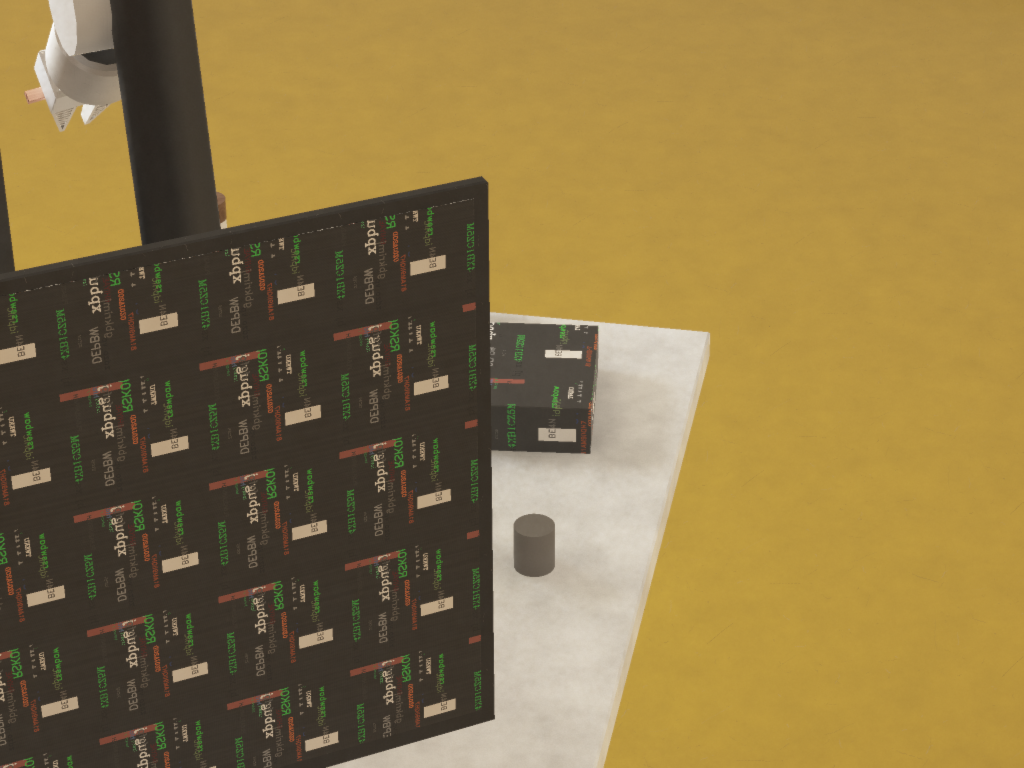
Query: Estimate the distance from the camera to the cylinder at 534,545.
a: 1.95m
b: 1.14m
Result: a
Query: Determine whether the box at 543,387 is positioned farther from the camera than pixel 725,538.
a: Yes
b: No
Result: b
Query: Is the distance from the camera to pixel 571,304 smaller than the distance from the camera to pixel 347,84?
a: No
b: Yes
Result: b
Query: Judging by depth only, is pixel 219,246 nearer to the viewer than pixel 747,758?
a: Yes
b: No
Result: a
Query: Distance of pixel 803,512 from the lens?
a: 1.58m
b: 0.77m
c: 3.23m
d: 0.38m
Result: c
